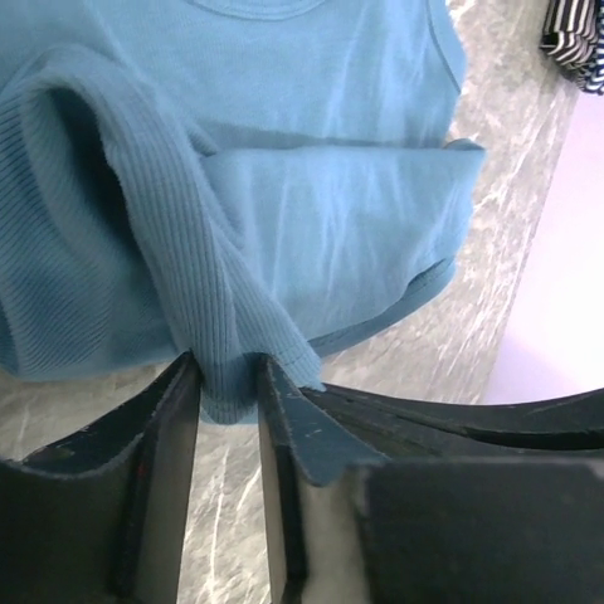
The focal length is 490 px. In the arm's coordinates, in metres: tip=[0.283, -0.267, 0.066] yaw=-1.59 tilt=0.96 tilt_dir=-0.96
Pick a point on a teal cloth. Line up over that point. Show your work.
Teal cloth: at (136, 181)
Spot straight below the gripper: (227, 363)
Offset right in the picture: about -0.022 m
Offset up in the picture: about 0.055 m
Picture right, in the arm's axes = (cos(yaw), sin(yaw)) = (cos(-1.59), sin(-1.59)) = (-0.019, -1.000)
Picture up, in the arm's axes = (-sin(yaw), cos(yaw)) = (1.000, -0.019)
Move = offset right * picture right + offset up * picture up = -0.022 * (-0.019, -1.000) + 0.055 * (1.000, -0.019) = (0.055, 0.021) m
Target = tip + move = (0.283, -0.267) + (0.055, 0.021) = (0.338, -0.246) m
Distance to move = sqrt(0.055^2 + 0.021^2) = 0.059 m
Lined up already (within 0.02 m)? 0.059 >= 0.02, so no
